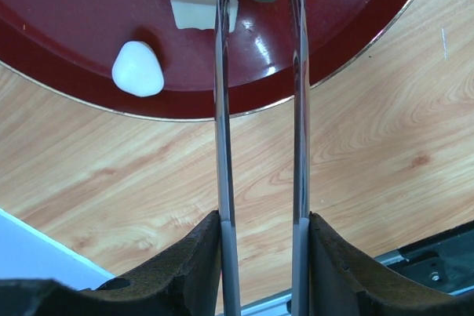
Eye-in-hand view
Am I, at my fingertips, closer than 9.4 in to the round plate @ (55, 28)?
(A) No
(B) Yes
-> B
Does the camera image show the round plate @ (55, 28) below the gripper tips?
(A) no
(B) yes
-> A
